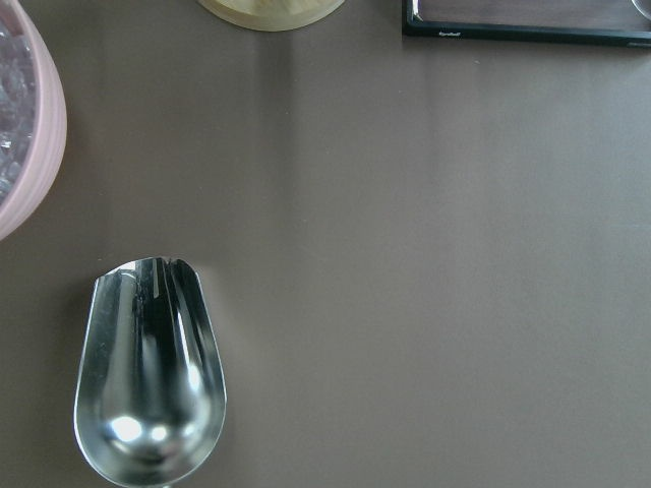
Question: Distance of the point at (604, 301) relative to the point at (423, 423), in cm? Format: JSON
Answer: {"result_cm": 16.5}

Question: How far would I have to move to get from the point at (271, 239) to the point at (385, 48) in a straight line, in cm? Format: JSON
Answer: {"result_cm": 16.4}

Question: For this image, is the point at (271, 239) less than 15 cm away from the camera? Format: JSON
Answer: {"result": false}

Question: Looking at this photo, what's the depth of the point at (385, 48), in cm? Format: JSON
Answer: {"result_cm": 34.7}

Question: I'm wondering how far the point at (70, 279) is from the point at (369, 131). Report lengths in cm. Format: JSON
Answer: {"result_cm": 24.1}

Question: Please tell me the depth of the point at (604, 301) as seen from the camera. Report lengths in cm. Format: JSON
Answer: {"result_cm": 35.6}

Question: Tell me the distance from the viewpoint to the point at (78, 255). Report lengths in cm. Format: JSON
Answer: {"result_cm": 33.8}

